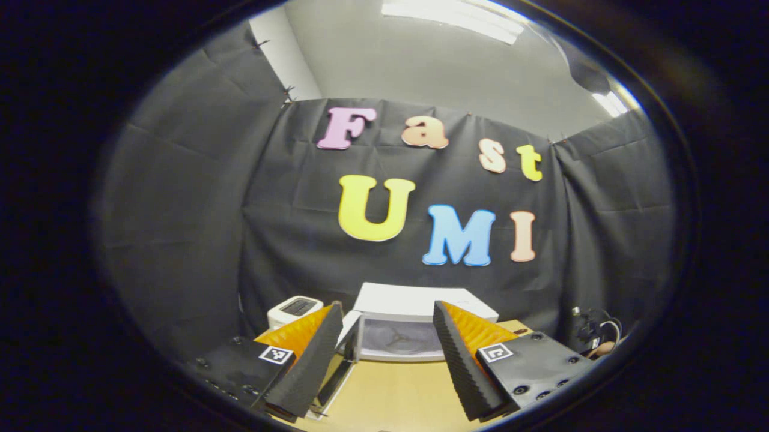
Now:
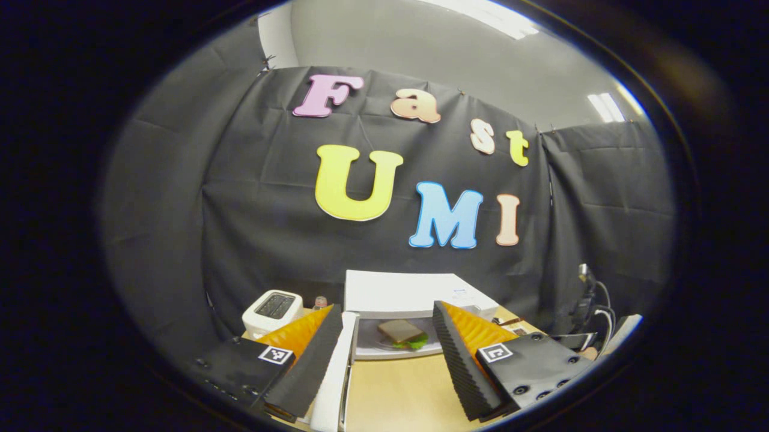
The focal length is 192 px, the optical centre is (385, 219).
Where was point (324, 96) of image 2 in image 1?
[343, 129]
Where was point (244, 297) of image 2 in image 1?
[272, 303]
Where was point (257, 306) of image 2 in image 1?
[279, 308]
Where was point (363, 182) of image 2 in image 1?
[379, 207]
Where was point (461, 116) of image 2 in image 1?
[469, 138]
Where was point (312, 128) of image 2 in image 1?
[334, 159]
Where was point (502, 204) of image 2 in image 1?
[516, 221]
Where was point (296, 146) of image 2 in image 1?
[322, 175]
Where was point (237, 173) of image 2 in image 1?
[271, 198]
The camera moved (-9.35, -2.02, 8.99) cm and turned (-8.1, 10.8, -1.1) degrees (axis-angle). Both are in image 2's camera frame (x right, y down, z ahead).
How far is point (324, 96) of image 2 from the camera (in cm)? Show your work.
Same point in image 1: (343, 129)
Lens distortion: too large to triangulate
Estimated depth: about 70.3 cm
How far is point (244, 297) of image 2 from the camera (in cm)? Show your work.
Same point in image 1: (272, 303)
Lens distortion: too large to triangulate
Estimated depth: about 61.2 cm
